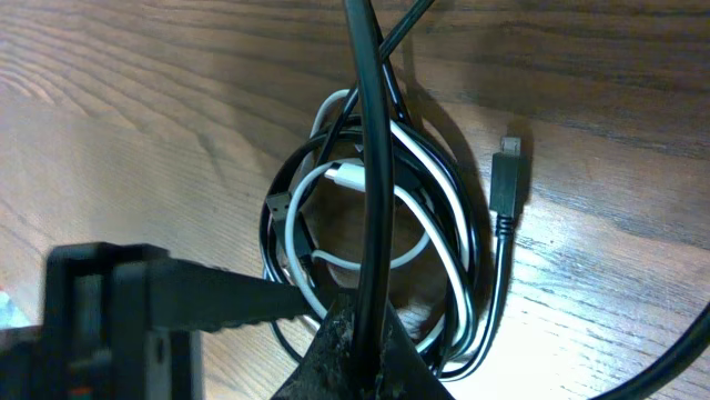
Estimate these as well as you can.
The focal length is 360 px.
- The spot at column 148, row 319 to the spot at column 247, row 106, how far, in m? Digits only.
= 0.130
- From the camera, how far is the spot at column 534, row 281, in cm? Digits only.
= 13.4
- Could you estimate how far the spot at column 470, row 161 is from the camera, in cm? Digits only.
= 13.7
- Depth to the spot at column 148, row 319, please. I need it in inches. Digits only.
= 3.9
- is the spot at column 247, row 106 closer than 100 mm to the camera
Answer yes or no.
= no
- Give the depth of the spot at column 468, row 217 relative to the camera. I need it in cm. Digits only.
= 13.3
